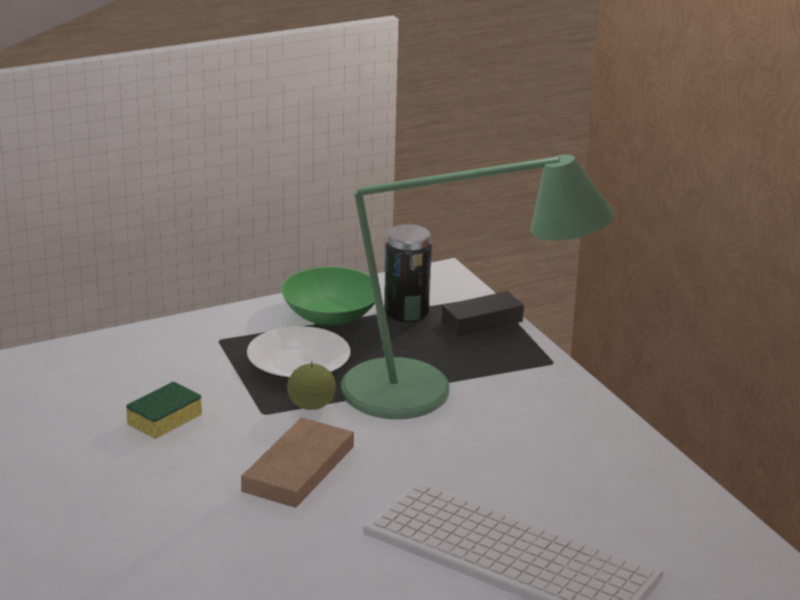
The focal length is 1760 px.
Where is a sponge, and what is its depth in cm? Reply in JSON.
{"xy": [164, 409], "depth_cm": 243.6}
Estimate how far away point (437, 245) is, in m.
5.060
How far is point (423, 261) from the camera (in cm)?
270.3
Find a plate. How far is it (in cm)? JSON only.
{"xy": [297, 349], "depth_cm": 265.4}
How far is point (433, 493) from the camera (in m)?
2.298
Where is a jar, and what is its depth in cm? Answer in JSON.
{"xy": [407, 273], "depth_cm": 270.3}
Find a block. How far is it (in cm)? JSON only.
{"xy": [482, 313], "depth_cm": 271.7}
